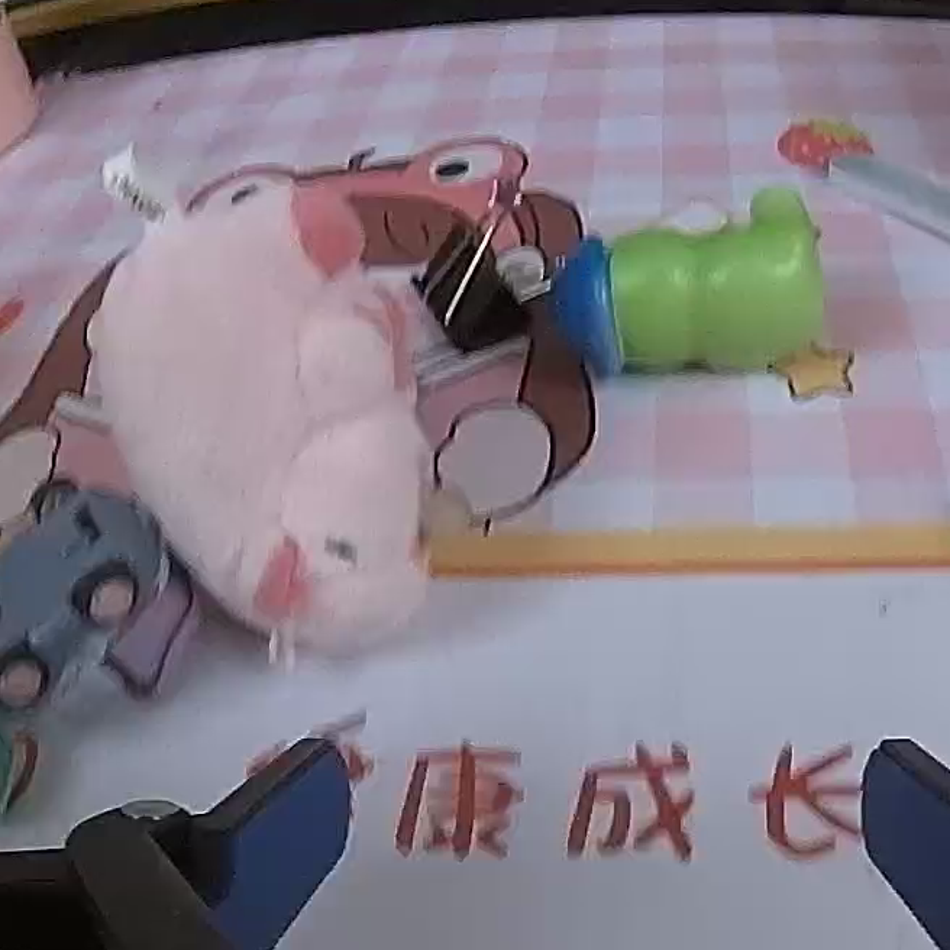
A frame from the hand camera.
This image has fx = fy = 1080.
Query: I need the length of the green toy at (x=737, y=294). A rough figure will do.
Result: 7 centimetres
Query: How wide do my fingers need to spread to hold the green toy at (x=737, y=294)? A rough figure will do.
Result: 4 centimetres
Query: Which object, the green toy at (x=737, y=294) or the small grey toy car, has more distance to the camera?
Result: the green toy
